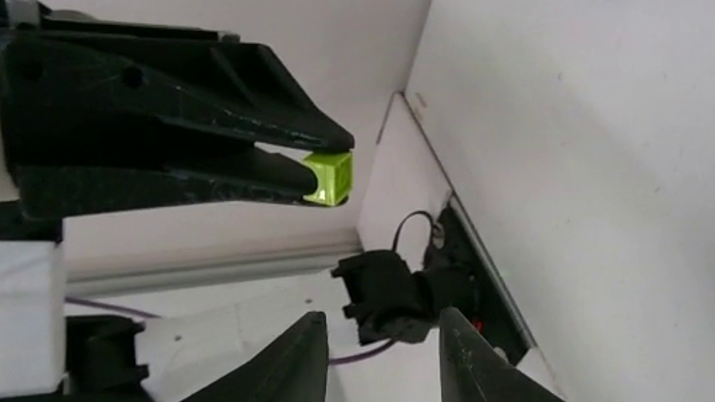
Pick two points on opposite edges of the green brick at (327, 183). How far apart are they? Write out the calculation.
Physical size ≈ 1.8 cm
Endpoints: (327, 155), (327, 204)
Size in the image = 204 - 155 = 49 px
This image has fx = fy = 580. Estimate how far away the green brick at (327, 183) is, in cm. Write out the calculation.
Distance from the camera = focal length × physical size / size in the image = 580 × 1.8 / 49 = 21.3 cm
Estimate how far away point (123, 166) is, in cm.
21.5
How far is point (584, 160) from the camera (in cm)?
44.7
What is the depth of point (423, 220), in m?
0.720
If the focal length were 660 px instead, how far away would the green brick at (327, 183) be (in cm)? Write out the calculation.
Distance from the camera = focal length × physical size / size in the image = 660 × 1.8 / 49 = 24.2 cm
